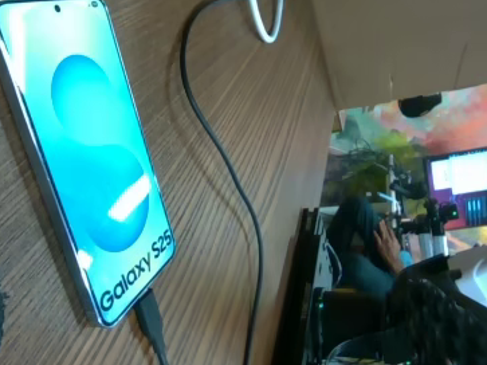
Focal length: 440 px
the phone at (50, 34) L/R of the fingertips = Left.
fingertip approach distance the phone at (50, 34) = 11.2 cm.
